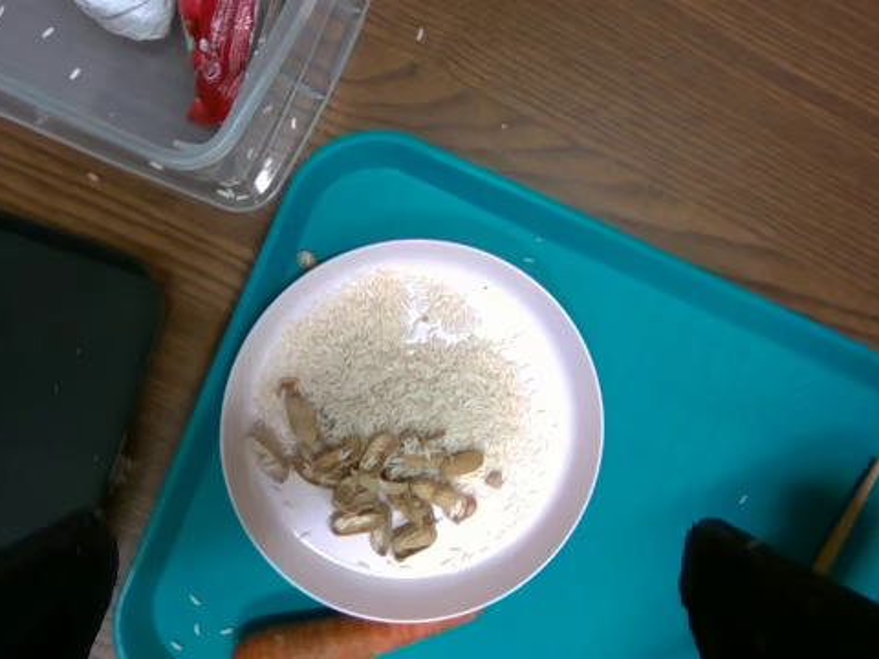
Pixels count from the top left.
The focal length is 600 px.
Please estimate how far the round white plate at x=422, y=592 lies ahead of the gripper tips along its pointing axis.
approximately 13.9 cm
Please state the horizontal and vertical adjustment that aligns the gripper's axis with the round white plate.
1.1 cm to the right and 17.7 cm down
